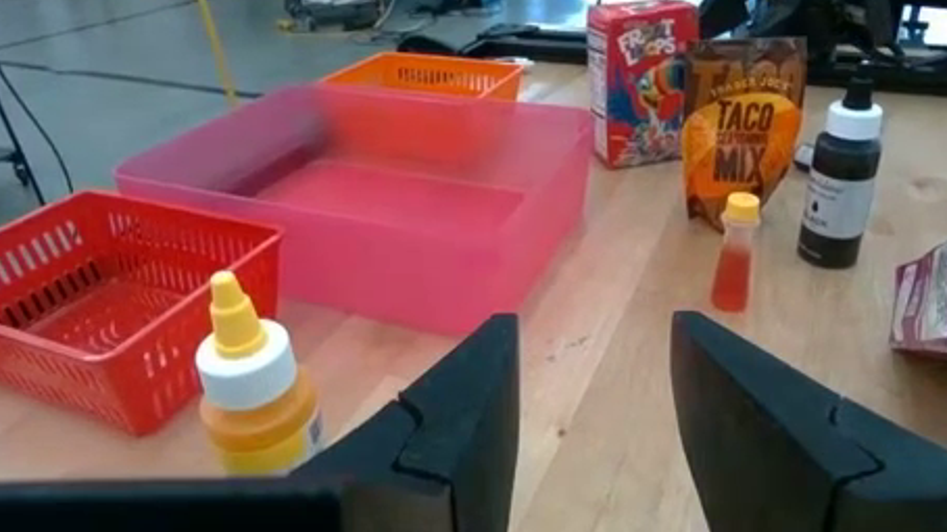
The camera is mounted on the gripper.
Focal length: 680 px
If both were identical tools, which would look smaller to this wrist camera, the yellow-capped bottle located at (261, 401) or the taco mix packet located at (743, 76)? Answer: The taco mix packet.
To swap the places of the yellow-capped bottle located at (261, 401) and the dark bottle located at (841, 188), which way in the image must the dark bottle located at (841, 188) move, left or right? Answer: Left.
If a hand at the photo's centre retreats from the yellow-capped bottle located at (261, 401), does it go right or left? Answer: Right.
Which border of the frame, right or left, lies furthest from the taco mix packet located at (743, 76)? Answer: Left.
